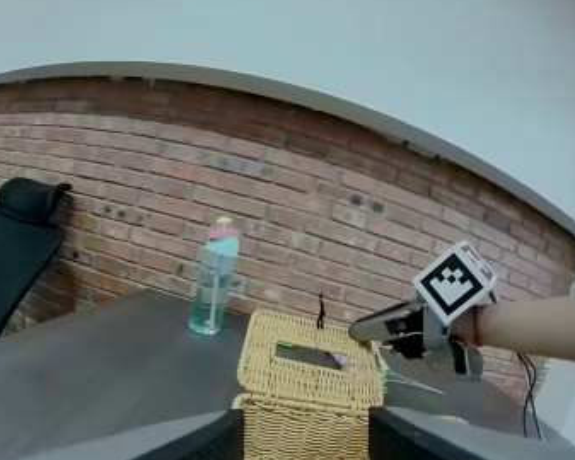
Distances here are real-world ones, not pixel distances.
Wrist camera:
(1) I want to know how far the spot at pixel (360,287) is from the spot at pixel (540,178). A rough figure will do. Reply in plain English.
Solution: approx 30 in
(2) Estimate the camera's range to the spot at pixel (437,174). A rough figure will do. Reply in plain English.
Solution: It's roughly 32 in from the lens.
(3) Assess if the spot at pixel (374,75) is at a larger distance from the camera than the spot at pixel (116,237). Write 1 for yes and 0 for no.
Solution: 0
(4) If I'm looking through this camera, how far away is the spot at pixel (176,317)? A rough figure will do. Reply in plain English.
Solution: The camera is 25 in from the spot at pixel (176,317).
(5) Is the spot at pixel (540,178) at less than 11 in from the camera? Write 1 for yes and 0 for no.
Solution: 0
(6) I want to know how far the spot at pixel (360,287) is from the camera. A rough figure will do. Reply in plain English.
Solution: 31 in, roughly.
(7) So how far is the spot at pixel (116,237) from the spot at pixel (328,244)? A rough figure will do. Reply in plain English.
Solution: Somewhere around 28 in.
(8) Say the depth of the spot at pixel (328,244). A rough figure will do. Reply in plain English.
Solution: It's about 32 in away.
